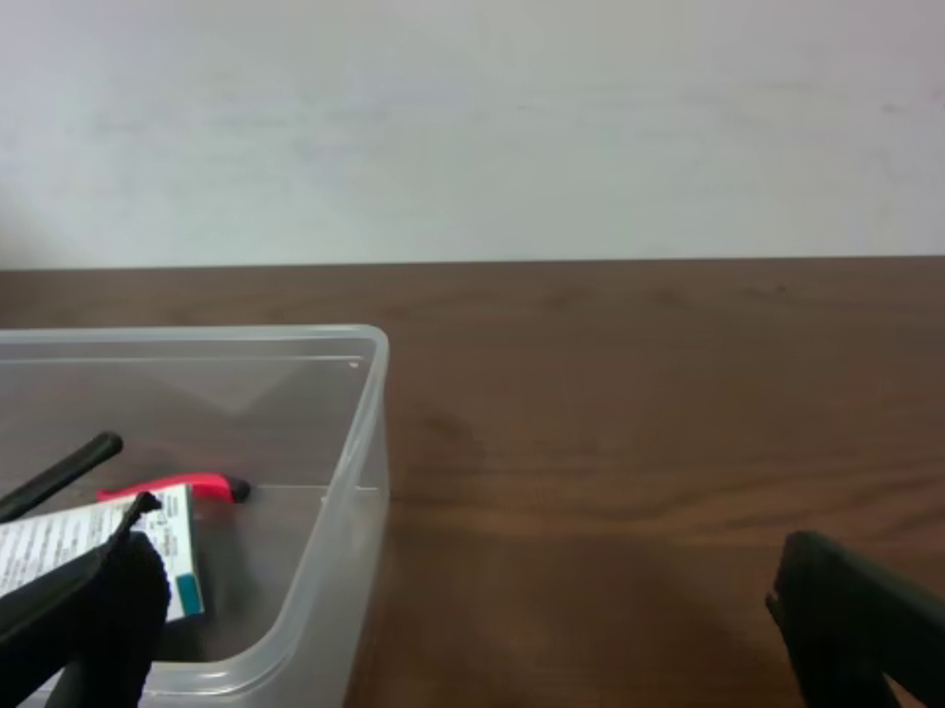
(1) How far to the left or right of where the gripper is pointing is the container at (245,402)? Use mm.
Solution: 117 left
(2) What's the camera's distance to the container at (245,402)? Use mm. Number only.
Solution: 334
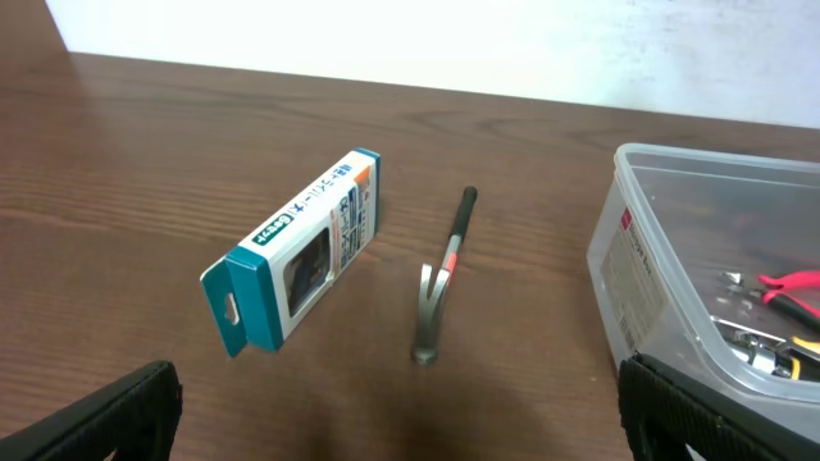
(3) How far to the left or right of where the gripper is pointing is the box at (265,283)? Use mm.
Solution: 79 left
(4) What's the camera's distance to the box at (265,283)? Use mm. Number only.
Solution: 224
